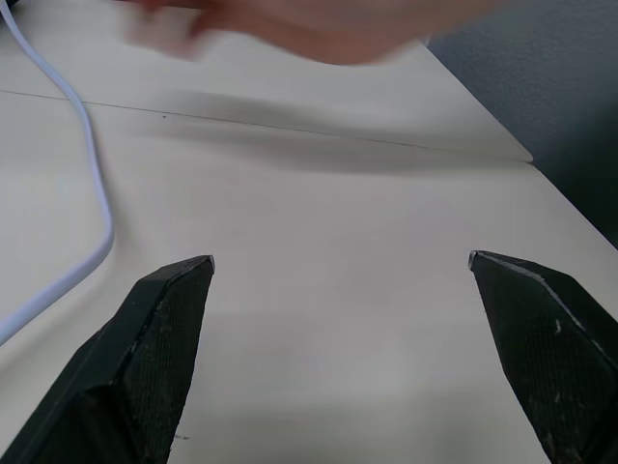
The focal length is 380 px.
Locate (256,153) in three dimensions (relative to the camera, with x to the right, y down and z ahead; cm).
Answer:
(-3.0, -4.9, 23.7)

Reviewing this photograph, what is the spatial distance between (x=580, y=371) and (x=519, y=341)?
1.6 cm

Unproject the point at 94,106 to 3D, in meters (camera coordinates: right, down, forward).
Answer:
(-0.130, -0.078, 0.234)

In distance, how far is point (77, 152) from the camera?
199 millimetres

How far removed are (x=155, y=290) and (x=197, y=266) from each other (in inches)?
0.69

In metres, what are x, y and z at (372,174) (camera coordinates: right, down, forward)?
(0.045, -0.038, 0.250)

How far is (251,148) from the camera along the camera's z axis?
9.42 inches

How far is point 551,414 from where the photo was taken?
69 mm

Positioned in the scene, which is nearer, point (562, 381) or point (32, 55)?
point (562, 381)

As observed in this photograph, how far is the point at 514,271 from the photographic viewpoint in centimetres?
8.2

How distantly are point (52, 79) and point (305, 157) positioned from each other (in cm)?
17.4

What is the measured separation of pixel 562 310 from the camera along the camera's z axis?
0.067 m

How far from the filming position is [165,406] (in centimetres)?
7.0

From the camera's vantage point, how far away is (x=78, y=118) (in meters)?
0.223

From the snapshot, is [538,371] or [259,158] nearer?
[538,371]

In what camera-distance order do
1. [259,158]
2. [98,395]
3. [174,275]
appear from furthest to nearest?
[259,158] > [174,275] > [98,395]

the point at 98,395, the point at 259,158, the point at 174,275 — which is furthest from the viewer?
the point at 259,158

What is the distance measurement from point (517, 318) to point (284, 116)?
23.2 centimetres

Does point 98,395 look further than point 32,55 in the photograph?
No

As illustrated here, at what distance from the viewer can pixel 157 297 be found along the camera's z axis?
71 mm

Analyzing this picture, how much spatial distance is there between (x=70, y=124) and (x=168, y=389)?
0.202 meters

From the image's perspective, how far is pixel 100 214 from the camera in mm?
168
